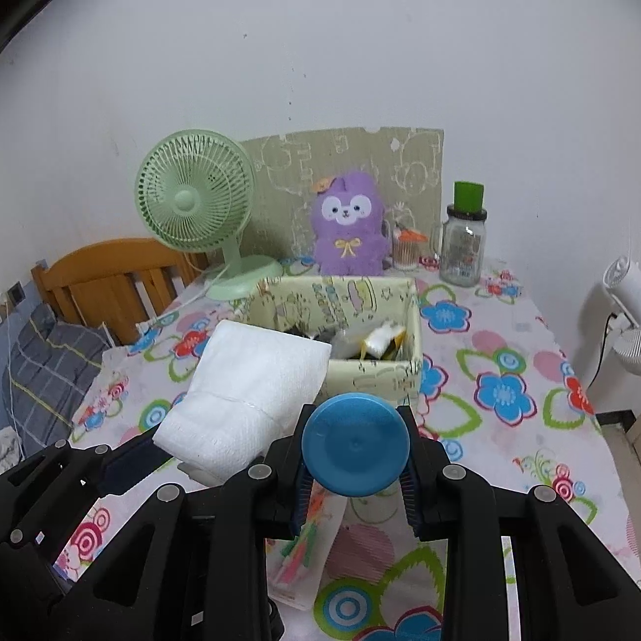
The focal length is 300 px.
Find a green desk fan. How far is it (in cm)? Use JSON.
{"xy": [194, 207], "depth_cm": 39.2}
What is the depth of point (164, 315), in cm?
51.4
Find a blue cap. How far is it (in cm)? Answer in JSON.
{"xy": [356, 446], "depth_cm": 7.2}
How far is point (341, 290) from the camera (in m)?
0.37
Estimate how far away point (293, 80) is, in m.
0.43
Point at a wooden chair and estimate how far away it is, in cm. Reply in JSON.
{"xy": [107, 281], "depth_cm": 71.2}
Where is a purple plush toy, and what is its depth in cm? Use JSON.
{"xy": [349, 227], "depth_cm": 51.7}
